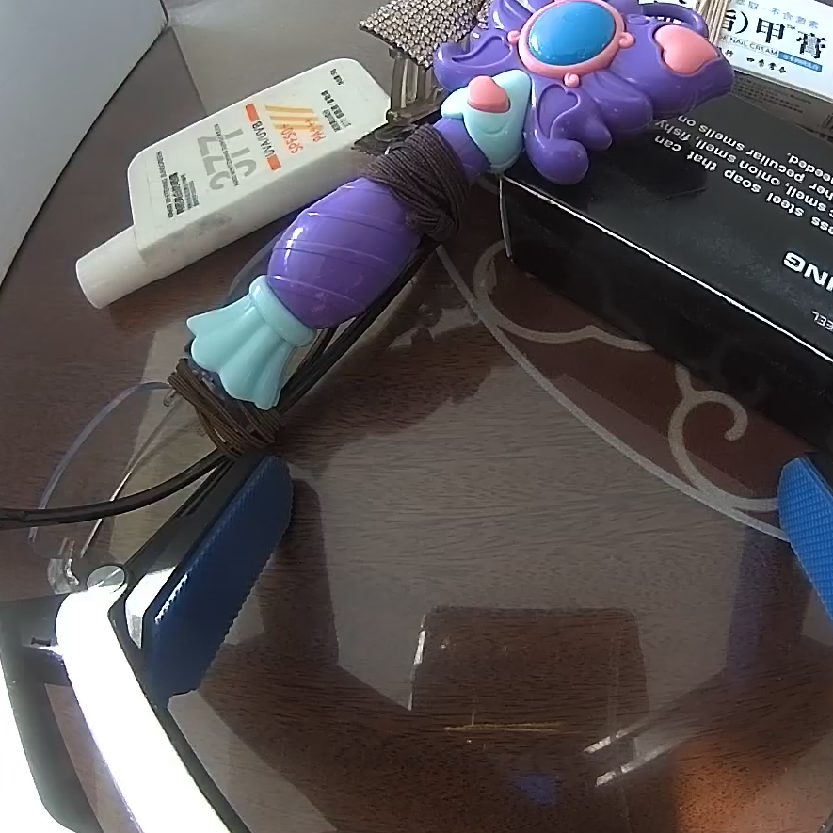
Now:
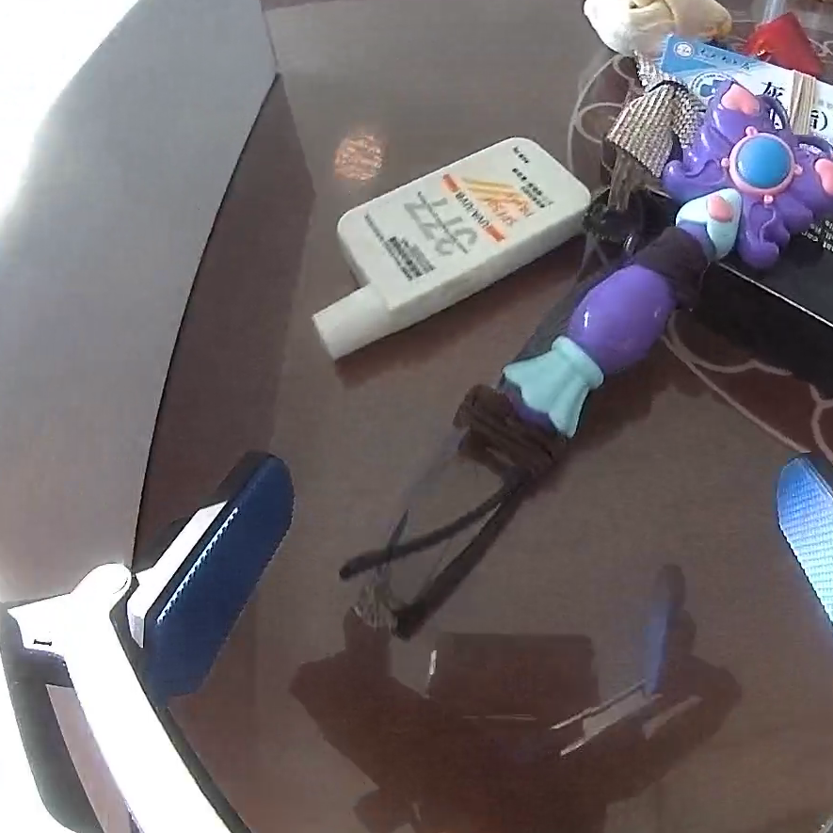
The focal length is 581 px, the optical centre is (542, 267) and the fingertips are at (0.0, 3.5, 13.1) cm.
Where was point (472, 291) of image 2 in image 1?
[246, 230]
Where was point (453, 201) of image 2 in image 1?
[247, 131]
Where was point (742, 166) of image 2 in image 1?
[535, 38]
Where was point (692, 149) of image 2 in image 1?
[481, 28]
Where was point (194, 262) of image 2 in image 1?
[28, 215]
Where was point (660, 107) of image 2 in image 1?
out of view
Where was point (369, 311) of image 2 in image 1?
[124, 253]
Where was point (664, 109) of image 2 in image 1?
out of view
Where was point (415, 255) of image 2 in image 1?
[187, 191]
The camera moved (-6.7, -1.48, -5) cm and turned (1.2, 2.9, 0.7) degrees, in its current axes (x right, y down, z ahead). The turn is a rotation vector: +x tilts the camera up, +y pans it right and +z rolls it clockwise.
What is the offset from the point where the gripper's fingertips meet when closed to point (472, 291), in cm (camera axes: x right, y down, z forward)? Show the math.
Match in image 1: (246, 230)
Lens distortion: too large to triangulate
Estimated depth ≈ 19.3 cm
Right of the camera = (x − centre x) × depth ÷ focal length = (472 − 542) × 19.3 ÷ 581 = -2.3 cm
Down from the camera = (y − centre y) × depth ÷ focal length = (291 − 267) × 19.3 ÷ 581 = 0.8 cm
From the fingertips = (right, down, depth) − fingertips = (-2.3, 0.8, 19.3) − (0.0, 3.5, 13.1) = (-2.3, -2.7, 6.2) cm
Between the fingers? no
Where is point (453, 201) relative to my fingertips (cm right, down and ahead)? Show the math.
Match in image 1: (247, 131)
Lens distortion: too large to triangulate
Estimated depth ≈ 20.5 cm
Right of the camera = (x − centre x) × depth ÷ focal length = (453 − 542) × 20.5 ÷ 581 = -3.1 cm
Down from the camera = (y − centre y) × depth ÷ focal length = (201 − 267) × 20.5 ÷ 581 = -2.3 cm
From the fingertips = (right, down, depth) − fingertips = (-3.1, -2.3, 20.5) − (0.0, 3.5, 13.1) = (-3.1, -5.8, 7.4) cm
Between the fingers? no
